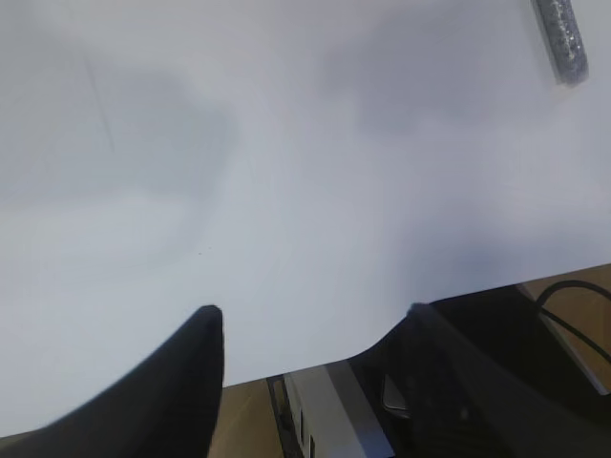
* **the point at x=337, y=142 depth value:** 25 cm.
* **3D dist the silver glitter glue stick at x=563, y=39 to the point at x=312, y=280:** 18 cm.
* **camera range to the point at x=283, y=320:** 26 cm.
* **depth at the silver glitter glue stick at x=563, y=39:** 24 cm.
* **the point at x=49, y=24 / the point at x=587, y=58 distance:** 27 cm.
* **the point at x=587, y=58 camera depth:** 26 cm.
